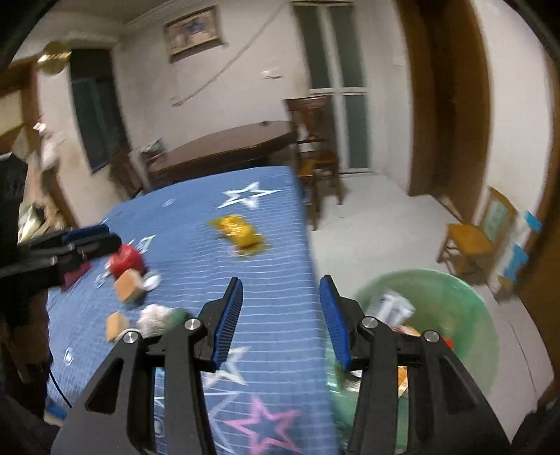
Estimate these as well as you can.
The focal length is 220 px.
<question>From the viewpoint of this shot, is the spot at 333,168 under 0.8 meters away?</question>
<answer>no</answer>
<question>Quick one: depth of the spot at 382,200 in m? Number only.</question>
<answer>1.76</answer>
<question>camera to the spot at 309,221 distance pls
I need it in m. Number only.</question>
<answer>1.63</answer>
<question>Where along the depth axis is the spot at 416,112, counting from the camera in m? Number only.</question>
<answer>1.31</answer>
